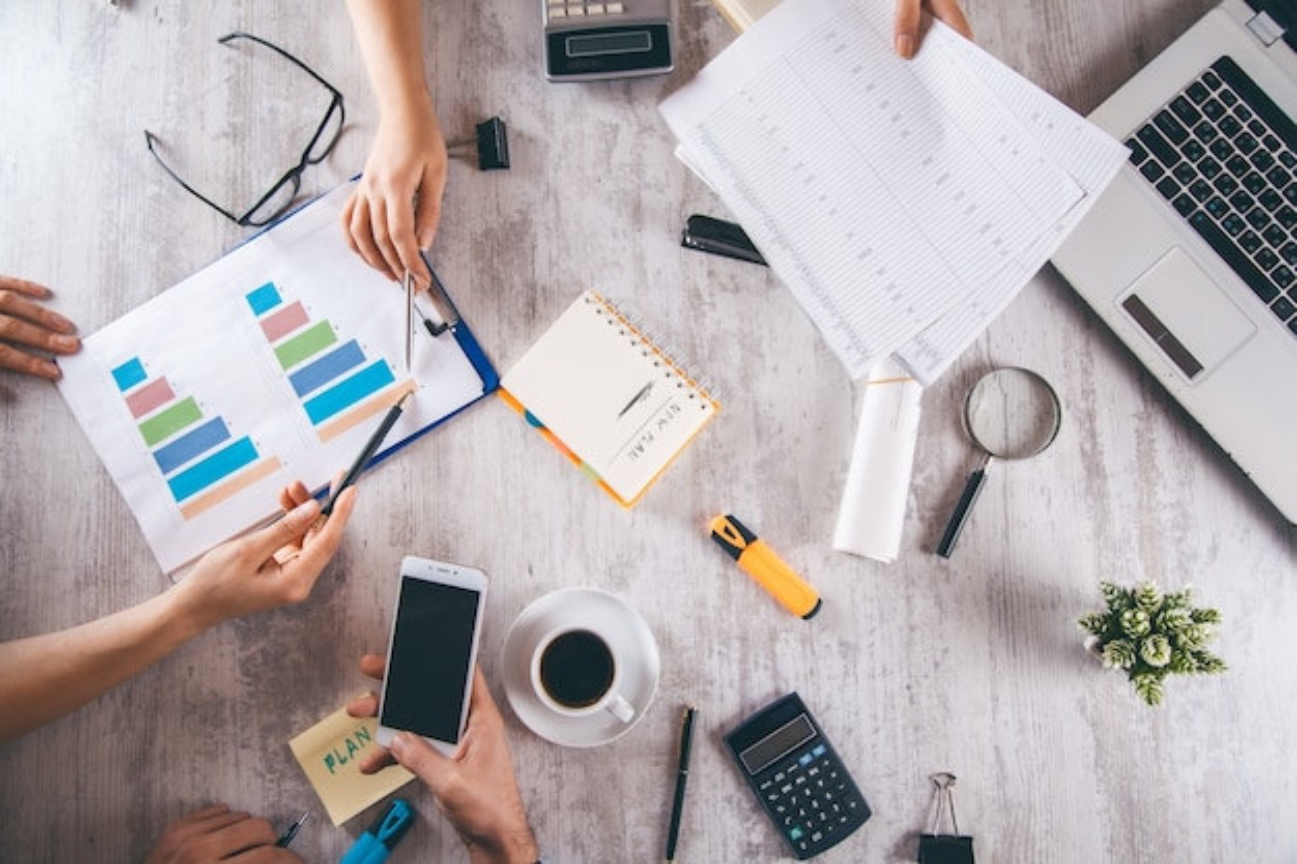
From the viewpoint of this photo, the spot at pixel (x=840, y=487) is 0.922 m away.
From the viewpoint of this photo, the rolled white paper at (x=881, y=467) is 0.901 m away.
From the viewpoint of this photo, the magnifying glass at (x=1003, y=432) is 0.919 m away.
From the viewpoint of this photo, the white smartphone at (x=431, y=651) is 0.859 m away.
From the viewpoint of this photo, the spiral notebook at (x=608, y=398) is 0.903 m away.
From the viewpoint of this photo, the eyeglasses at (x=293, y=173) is 0.932 m away.
